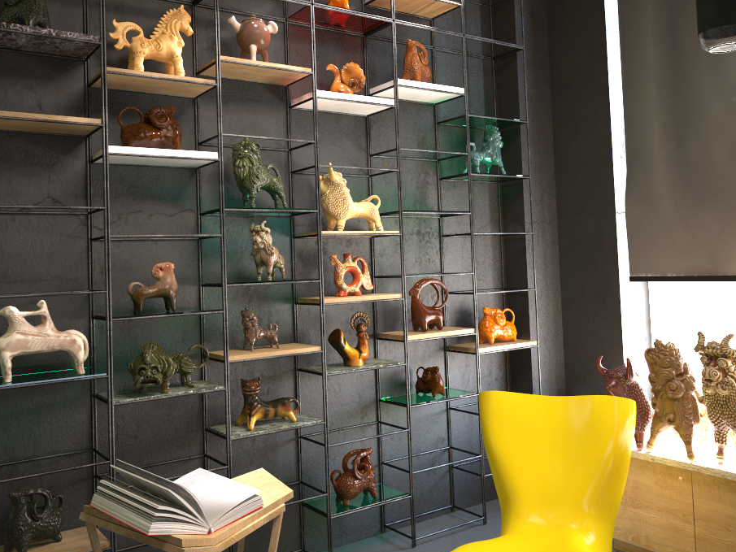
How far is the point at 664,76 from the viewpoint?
3921 millimetres

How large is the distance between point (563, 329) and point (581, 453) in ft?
5.63

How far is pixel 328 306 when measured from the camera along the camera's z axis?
3800mm

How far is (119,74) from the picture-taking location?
9.56 feet

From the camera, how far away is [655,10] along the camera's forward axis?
12.9 ft

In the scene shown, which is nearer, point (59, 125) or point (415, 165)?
point (59, 125)

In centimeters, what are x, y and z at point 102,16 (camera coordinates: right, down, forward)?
(-108, -106, 288)

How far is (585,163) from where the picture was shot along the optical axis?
436 cm

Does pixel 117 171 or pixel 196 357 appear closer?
pixel 117 171

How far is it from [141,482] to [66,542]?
593 mm

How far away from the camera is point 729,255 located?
144 inches

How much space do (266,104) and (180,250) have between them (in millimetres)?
869

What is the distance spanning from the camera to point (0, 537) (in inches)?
115

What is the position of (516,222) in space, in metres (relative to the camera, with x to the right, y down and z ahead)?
(0.92, -0.33, 4.46)

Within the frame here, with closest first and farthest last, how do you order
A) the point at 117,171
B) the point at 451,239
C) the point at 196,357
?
the point at 117,171 → the point at 196,357 → the point at 451,239

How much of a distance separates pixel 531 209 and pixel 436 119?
2.58 ft

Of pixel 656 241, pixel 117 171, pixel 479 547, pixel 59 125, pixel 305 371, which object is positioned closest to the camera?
pixel 479 547

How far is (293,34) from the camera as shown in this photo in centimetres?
369

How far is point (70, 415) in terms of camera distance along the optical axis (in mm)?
3068

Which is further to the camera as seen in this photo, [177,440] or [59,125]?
[177,440]

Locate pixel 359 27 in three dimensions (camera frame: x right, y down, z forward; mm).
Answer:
(-49, -1351, 3835)

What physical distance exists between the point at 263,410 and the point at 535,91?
260 centimetres

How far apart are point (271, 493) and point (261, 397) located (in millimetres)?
785
